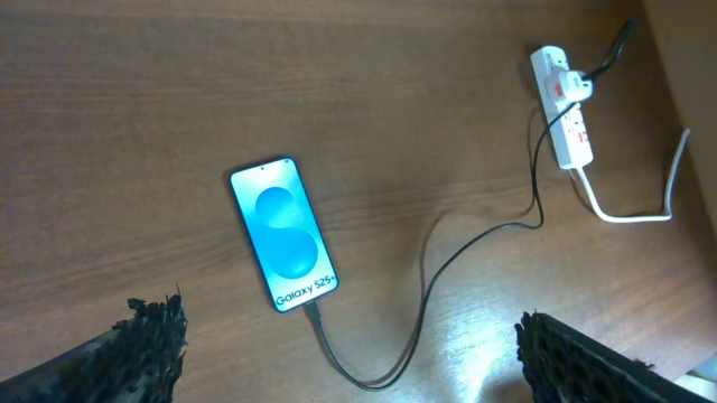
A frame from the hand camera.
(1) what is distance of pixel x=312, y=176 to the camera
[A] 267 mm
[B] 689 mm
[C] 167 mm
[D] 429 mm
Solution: D
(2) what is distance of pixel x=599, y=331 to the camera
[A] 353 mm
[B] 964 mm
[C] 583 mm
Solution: C
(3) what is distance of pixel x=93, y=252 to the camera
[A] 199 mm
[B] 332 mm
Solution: B
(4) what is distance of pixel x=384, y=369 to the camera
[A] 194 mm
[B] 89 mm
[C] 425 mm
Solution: C
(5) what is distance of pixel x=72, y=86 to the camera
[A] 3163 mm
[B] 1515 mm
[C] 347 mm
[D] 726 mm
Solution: C
